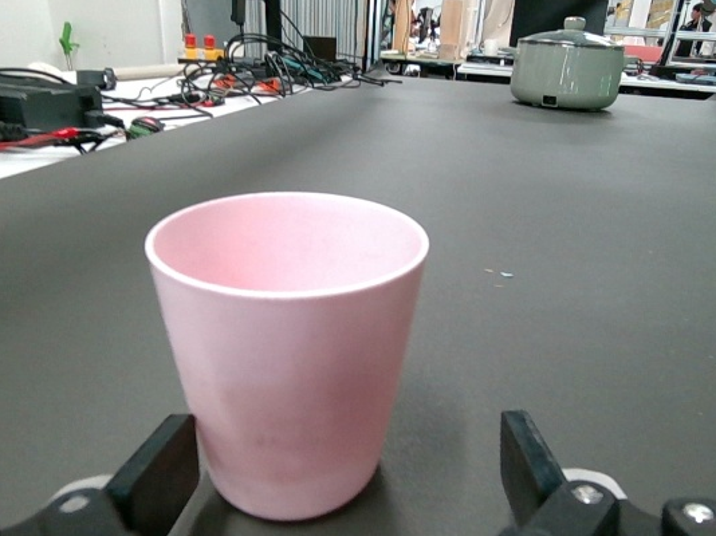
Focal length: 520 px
quick check: the pink cup near (278, 366) left or right of the tool tip
[a] right [b] left
Answer: b
How far is the pink cup near (278, 366) from me, looking through this camera?
[a] 0.063 meters [b] 0.119 meters
Answer: b
